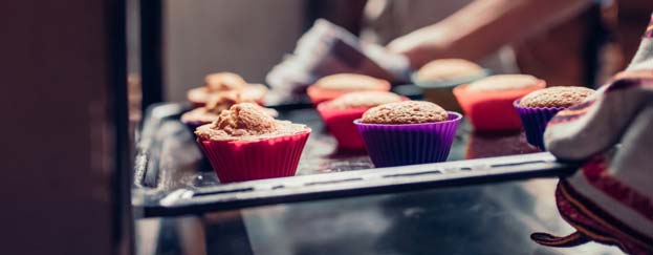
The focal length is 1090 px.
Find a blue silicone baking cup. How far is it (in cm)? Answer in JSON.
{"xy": [536, 122], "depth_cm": 77.0}
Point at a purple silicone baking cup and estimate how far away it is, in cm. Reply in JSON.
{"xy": [409, 142], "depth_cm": 75.8}
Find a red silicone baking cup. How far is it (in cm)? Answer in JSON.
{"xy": [255, 157], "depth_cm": 72.0}
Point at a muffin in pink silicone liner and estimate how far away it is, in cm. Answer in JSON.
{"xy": [252, 144], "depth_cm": 71.5}
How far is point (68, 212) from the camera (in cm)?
54.7
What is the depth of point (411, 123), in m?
0.762
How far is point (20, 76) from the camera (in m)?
0.544
